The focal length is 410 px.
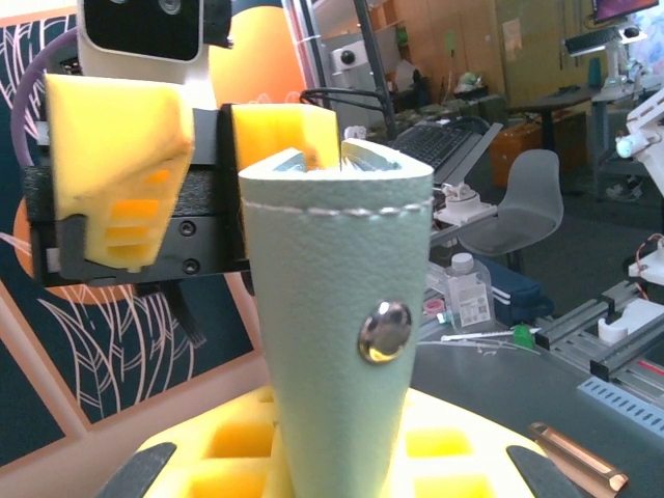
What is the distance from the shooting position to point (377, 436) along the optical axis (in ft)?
0.160

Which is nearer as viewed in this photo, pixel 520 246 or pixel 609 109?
pixel 520 246

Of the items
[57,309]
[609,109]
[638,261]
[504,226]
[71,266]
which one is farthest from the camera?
[609,109]

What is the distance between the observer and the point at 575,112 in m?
3.446

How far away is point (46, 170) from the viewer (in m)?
0.145

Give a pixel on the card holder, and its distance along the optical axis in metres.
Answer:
[332, 311], 0.043 metres

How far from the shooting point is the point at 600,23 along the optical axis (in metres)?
2.966

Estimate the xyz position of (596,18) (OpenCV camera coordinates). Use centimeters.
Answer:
(192.7, -168.9, 294.4)

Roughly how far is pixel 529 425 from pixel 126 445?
27.37 inches

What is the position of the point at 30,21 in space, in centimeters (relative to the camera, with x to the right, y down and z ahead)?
(-40.9, -31.5, 55.7)

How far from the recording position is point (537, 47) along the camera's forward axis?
151.15 inches

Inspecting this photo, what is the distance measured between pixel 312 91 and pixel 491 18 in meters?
4.399

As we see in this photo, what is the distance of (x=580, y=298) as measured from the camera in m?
2.188

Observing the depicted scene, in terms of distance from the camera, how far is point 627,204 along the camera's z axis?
3063 mm

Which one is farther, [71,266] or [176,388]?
[176,388]

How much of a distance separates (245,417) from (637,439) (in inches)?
26.92

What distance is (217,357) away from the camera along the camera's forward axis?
2.554ft

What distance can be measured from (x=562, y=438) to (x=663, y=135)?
546 millimetres
